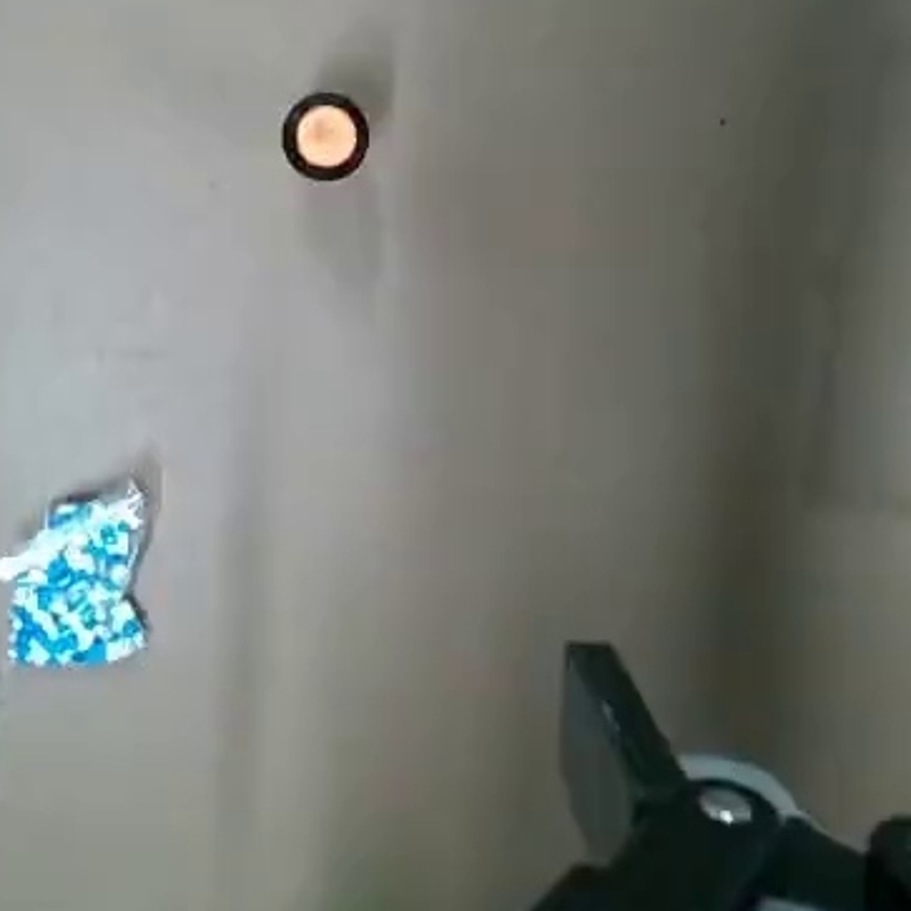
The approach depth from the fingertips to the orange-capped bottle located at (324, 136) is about 0.339 metres.
